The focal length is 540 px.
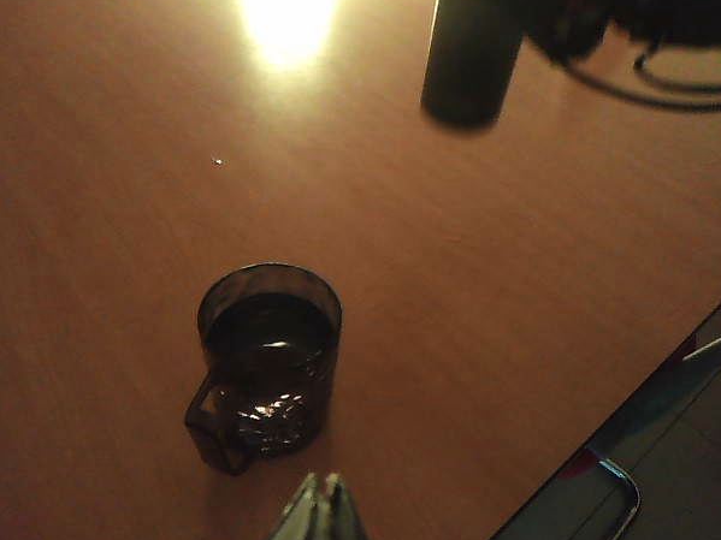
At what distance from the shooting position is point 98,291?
41.6cm

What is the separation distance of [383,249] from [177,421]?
21.9 centimetres

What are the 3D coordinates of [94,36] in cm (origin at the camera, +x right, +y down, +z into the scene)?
(-33.2, -29.2, 69.9)

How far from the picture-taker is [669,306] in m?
0.459

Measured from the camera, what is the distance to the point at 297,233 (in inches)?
18.97

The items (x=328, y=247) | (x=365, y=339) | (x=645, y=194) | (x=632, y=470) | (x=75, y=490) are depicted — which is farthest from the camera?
(x=632, y=470)

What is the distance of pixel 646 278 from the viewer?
1.579ft

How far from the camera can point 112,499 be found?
0.311 metres

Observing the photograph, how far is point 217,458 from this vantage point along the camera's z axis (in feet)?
0.973

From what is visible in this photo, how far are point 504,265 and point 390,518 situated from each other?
0.245 meters

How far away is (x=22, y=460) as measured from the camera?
323mm

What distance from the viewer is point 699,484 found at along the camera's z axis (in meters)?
1.132

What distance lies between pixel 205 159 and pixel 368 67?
28.5 centimetres

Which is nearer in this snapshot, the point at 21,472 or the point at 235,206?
the point at 21,472

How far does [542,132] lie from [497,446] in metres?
0.422

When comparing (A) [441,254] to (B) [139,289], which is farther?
(A) [441,254]

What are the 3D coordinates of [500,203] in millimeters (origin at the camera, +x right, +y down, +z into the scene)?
(138, -66, 538)

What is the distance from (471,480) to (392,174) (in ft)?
1.049

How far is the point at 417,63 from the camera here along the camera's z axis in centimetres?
74.3

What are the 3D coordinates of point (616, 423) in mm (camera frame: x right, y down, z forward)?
(185, 111, 391)

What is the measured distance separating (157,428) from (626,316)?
1.197ft

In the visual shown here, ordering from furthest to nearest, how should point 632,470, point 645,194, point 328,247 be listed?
point 632,470 → point 645,194 → point 328,247

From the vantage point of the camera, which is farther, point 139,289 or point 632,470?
point 632,470
